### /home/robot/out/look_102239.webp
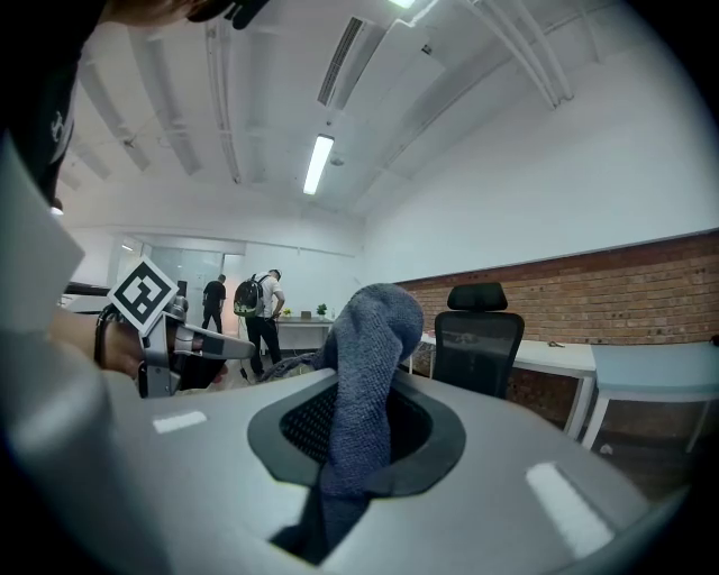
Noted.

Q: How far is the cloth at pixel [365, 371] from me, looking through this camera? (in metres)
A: 0.08
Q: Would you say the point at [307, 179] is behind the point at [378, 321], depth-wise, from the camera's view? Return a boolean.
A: True
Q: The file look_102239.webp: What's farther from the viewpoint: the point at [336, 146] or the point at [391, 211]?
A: point at [391, 211]
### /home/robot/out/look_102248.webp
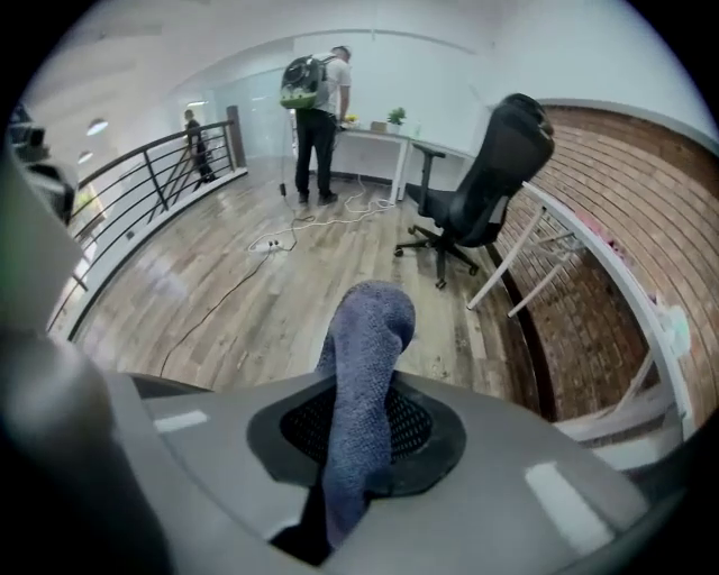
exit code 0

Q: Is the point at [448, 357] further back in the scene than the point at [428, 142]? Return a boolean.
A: False
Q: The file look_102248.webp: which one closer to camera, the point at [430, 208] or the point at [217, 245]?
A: point at [430, 208]
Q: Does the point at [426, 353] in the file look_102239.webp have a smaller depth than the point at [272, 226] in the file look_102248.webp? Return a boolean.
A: False
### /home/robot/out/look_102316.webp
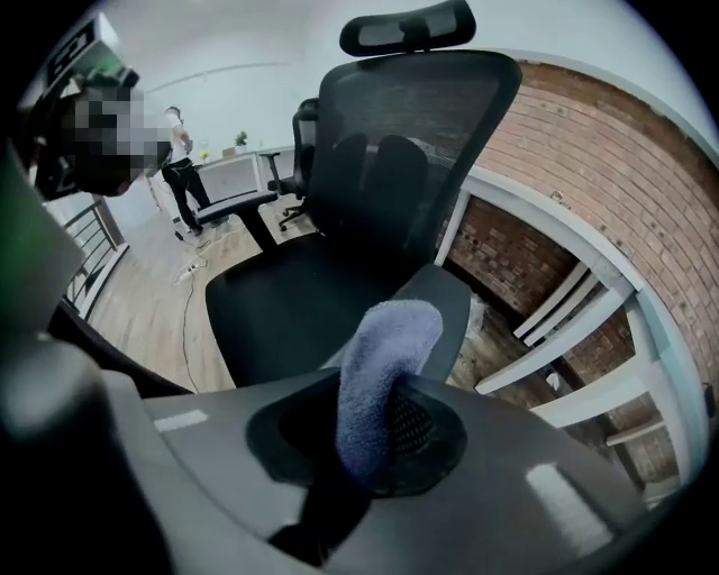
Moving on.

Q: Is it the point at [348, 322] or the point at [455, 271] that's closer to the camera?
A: point at [348, 322]
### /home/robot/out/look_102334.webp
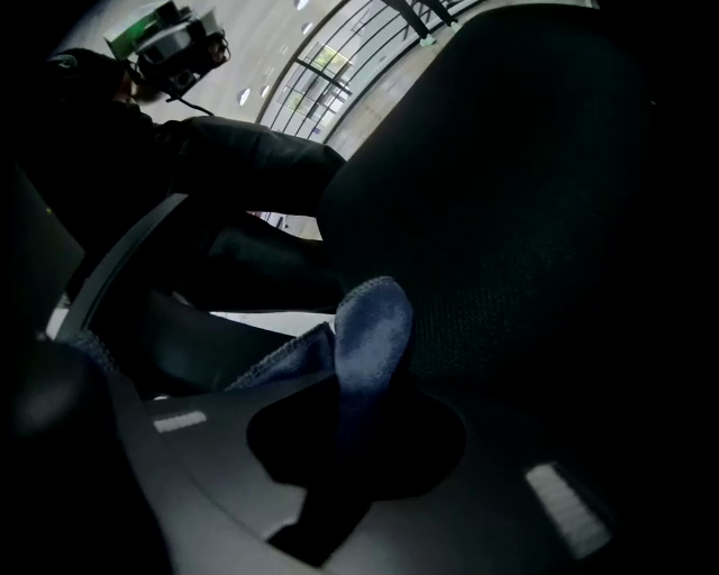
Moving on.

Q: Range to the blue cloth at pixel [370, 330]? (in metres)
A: 0.09
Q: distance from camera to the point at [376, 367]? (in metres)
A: 0.09
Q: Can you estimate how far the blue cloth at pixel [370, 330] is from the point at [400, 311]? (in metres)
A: 0.02
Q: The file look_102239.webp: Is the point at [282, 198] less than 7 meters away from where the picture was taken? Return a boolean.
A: True
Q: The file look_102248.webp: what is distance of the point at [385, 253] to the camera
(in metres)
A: 1.21
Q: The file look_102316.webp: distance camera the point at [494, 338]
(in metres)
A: 0.83
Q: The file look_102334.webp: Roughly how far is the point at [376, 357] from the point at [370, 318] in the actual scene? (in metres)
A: 0.02
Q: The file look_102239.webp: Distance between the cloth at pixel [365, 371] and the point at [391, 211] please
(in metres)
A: 2.98
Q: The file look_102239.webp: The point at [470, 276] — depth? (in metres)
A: 1.55
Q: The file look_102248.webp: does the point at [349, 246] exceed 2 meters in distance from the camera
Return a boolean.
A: False
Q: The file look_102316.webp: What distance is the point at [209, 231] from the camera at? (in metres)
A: 1.43
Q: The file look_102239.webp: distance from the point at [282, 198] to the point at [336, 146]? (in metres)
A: 1.67
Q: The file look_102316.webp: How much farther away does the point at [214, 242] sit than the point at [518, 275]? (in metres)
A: 0.53
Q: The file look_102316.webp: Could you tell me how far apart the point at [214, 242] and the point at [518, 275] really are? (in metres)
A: 2.46
